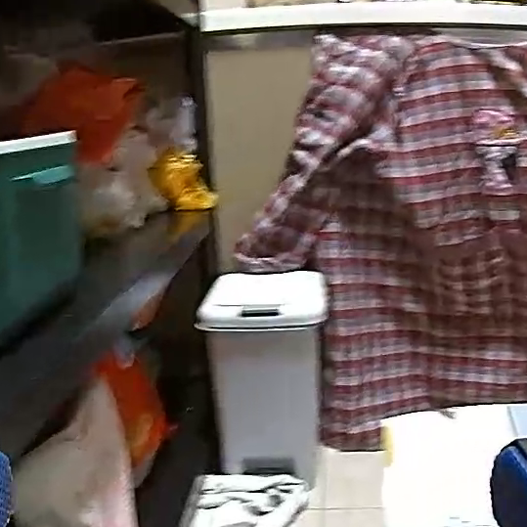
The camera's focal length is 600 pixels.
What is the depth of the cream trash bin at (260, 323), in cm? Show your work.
Physical span: about 17.3 cm
Edges: (212, 370), (320, 378)
Apparent span = sqrt((320 - 212)^2 + (378 - 370)^2) = 108 px
Depth = focal length * physical span / apparent span = 600 * 17.3 / 108 = 96.1 cm
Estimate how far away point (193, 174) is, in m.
1.074
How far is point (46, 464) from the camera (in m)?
0.526
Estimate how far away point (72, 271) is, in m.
0.581
